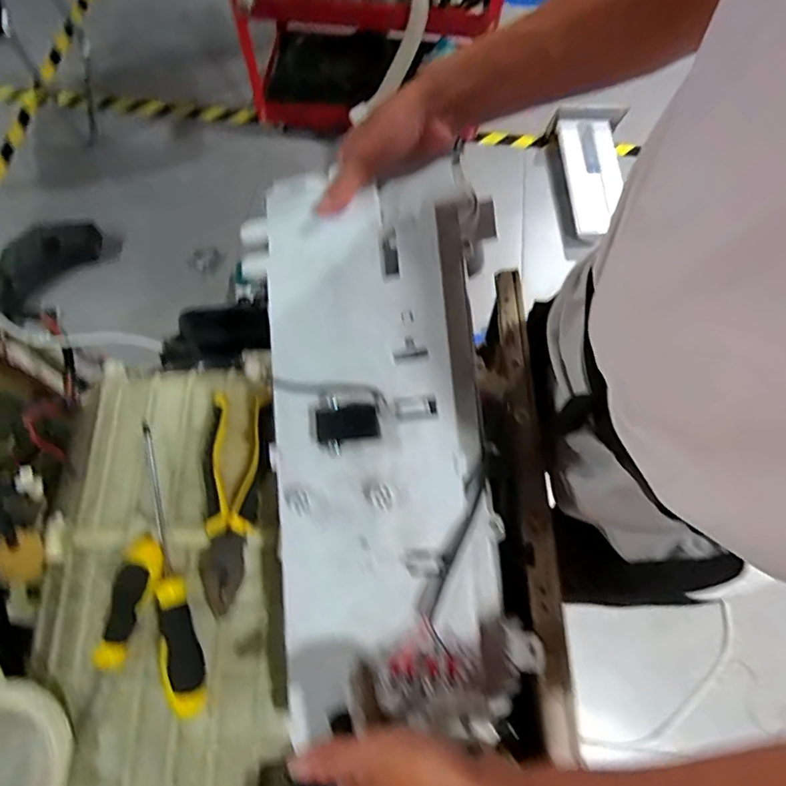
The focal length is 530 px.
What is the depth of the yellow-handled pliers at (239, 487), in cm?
47.0
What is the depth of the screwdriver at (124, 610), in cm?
45.4
